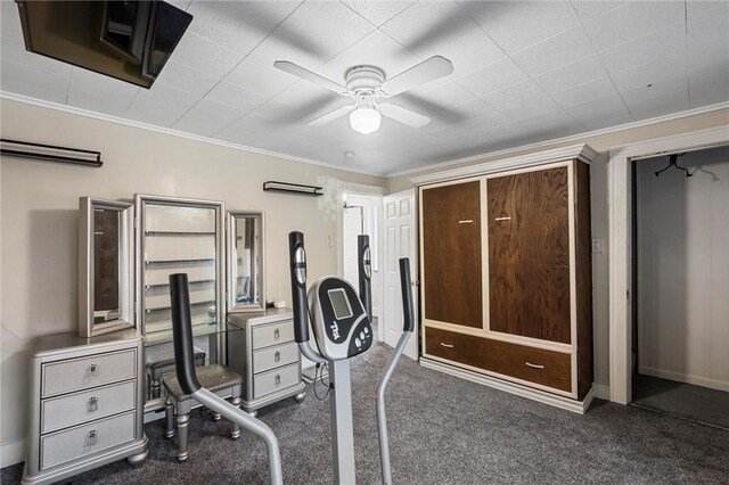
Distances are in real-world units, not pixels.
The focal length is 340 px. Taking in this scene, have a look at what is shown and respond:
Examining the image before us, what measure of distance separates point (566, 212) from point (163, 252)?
332 cm

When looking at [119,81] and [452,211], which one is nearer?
[119,81]

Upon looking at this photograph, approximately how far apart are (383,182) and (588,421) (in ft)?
11.3

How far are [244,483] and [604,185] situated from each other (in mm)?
3552

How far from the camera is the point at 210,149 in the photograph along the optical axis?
3178 millimetres

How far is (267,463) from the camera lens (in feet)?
7.29

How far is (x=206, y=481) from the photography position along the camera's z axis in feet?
6.73

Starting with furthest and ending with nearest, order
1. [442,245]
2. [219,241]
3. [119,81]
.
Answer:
[442,245] > [219,241] > [119,81]

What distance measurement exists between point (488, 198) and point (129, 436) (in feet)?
11.0

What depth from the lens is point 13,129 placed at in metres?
2.23

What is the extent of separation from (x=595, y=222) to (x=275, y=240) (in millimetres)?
3075

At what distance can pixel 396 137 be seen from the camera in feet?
10.4

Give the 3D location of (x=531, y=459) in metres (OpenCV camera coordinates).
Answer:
(1.07, 1.39, 2.20)

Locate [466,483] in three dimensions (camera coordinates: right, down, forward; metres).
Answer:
(0.59, 1.39, 1.99)

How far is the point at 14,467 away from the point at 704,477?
4.20 metres

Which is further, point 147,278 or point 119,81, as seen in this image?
point 147,278

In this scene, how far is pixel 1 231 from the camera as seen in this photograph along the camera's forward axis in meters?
2.17

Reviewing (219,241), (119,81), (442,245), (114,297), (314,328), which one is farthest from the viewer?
(442,245)

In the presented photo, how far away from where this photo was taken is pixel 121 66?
152 cm

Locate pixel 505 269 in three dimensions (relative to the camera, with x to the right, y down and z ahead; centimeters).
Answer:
(131, 25, 319)

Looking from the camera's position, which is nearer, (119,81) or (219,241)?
(119,81)

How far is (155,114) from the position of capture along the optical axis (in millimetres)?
2557

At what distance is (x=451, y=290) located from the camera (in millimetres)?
3621
